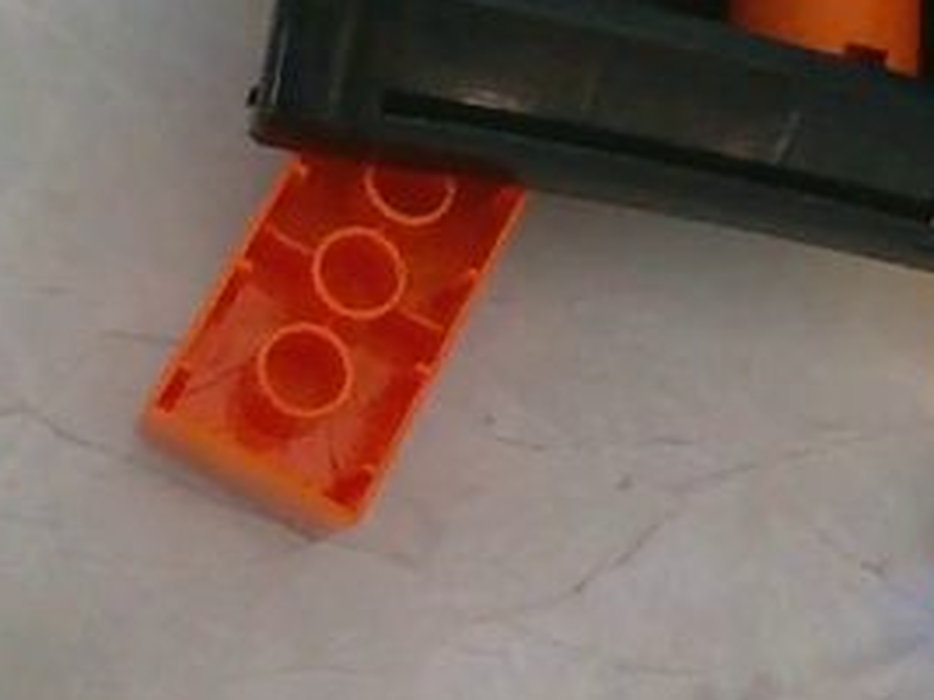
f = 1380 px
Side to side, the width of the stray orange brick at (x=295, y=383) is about 0.030 m.
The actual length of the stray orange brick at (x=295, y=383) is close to 0.051 m.
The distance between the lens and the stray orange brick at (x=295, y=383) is 0.185 m.
